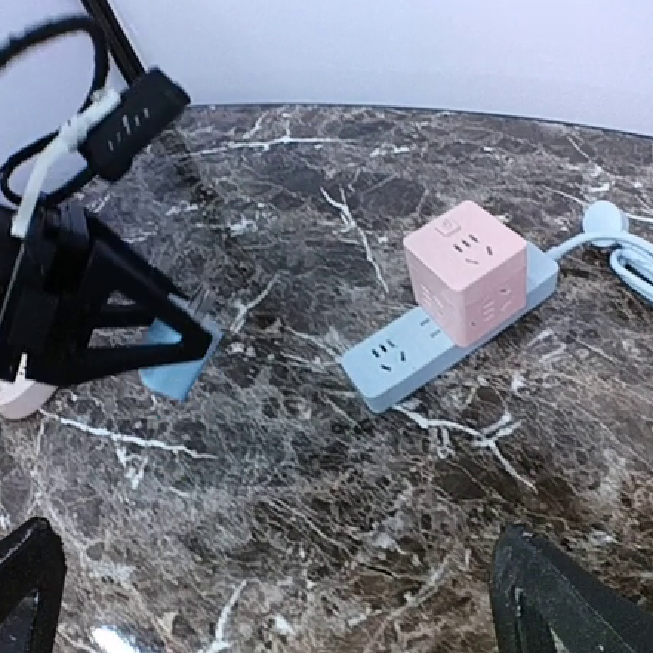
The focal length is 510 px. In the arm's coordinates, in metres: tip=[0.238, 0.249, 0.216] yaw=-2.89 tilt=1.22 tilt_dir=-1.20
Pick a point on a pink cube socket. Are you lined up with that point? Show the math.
Pink cube socket: at (465, 259)
Where the gripper would land if it went straight down: (399, 634)
Error right in the picture ~ 0.076 m
Error up in the picture ~ 0.189 m
Picture right, in the arm's axes = (cos(yaw), sin(yaw)) = (cos(-2.89), sin(-2.89)) = (-0.969, -0.249)
Picture up, in the arm's axes = (-sin(yaw), cos(yaw)) = (0.249, -0.969)
Move = error right * picture right + error up * picture up = 0.076 * (-0.969, -0.249) + 0.189 * (0.249, -0.969) = (-0.027, -0.202) m
Goal = tip + move = (0.238, 0.249) + (-0.027, -0.202) = (0.211, 0.047) m
Distance to move = sqrt((-0.027)**2 + (-0.202)**2) = 0.204 m
Lined up (within 0.02 m)? 0.204 >= 0.02, so no
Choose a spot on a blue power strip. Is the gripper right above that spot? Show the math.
Blue power strip: at (397, 360)
Where the gripper would land if it went straight down: (399, 634)
Error right in the picture ~ 0.021 m
Error up in the picture ~ 0.170 m
Picture right, in the arm's axes = (cos(yaw), sin(yaw)) = (cos(-2.89), sin(-2.89)) = (-0.969, -0.249)
Picture up, in the arm's axes = (-sin(yaw), cos(yaw)) = (0.249, -0.969)
Move = error right * picture right + error up * picture up = 0.021 * (-0.969, -0.249) + 0.170 * (0.249, -0.969) = (0.022, -0.170) m
Goal = tip + move = (0.238, 0.249) + (0.022, -0.170) = (0.260, 0.079) m
Distance to move = sqrt(0.022**2 + (-0.170)**2) = 0.171 m
Lined up (within 0.02 m)? 0.171 >= 0.02, so no
